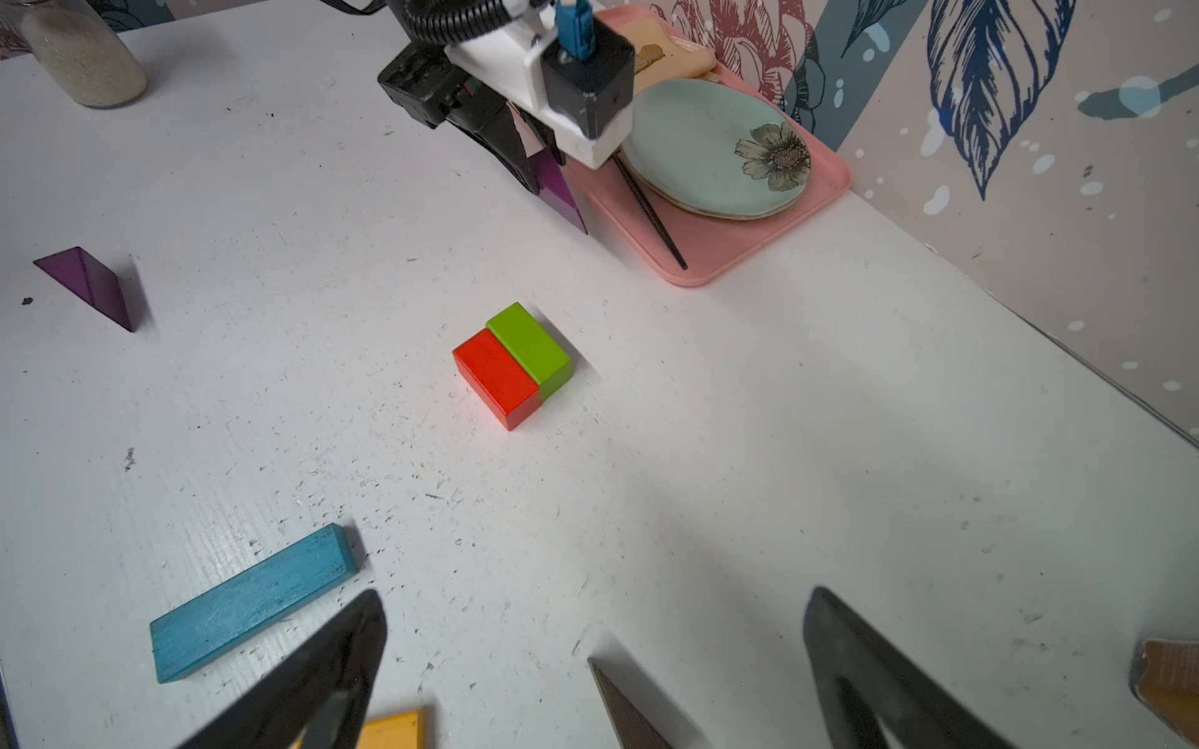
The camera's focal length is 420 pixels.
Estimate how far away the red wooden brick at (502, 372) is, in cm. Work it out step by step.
Actual size ≈ 3.2 cm
Edge pixels: (478, 394), (516, 361)
Size in the image = √((516 − 478)² + (394 − 361)²) = 50 px
Distance from the camera = focal length × actual size ÷ size in the image = 420 × 3.2 ÷ 50 = 26.9 cm
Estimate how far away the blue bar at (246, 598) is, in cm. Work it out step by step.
Actual size ≈ 3.1 cm
Edge pixels: (234, 577), (263, 628)
Size in the image = √((263 − 234)² + (628 − 577)²) = 59 px
Distance from the camera = focal length × actual size ÷ size in the image = 420 × 3.1 ÷ 59 = 22.1 cm
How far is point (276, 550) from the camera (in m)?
0.248
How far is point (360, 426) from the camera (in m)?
0.285
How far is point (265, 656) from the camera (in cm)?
22.5
